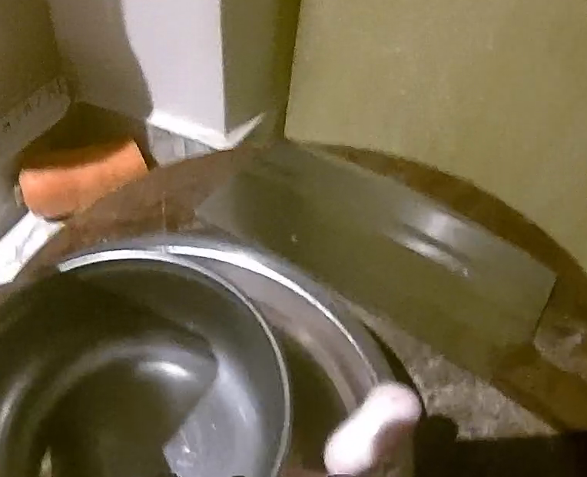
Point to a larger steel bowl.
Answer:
[327,322]

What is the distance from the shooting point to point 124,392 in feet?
0.591

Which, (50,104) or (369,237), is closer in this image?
(369,237)

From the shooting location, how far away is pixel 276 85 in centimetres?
40.4

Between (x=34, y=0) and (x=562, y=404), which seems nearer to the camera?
(x=562, y=404)

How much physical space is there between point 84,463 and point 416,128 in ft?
1.001

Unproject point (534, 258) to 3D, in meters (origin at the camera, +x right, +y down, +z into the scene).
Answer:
(0.144, 0.007, 0.323)

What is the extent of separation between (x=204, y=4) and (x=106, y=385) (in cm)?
23.1

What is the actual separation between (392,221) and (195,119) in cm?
15.3

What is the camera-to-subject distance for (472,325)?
28.6cm

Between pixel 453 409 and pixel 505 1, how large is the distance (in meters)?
0.235

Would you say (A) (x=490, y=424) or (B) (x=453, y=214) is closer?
(A) (x=490, y=424)

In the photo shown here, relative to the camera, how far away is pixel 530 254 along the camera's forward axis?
0.327 m

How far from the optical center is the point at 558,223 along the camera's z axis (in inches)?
14.66

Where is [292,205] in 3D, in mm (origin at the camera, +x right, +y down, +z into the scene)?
(-1, -20, 334)

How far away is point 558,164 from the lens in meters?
0.349

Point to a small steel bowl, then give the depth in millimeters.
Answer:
(111,398), 179 millimeters

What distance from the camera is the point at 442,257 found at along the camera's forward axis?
1.034 feet

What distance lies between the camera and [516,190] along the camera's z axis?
0.375 m
